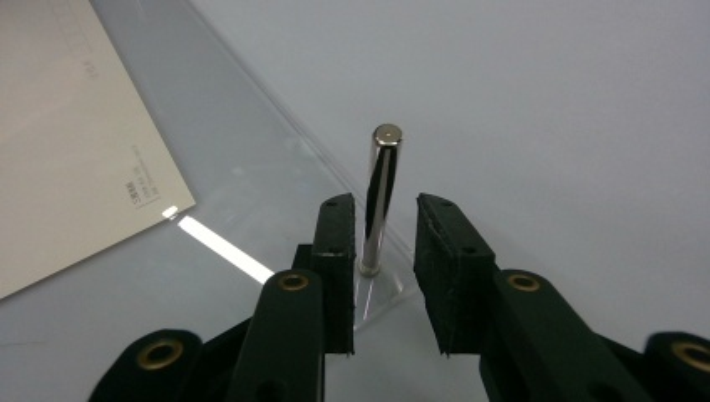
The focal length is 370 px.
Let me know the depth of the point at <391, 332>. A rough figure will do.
12 cm
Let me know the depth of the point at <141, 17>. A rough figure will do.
20 cm
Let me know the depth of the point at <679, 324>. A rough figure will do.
12 cm
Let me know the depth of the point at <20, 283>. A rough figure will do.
12 cm
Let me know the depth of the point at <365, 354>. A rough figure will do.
11 cm
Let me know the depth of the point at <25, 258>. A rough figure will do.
12 cm
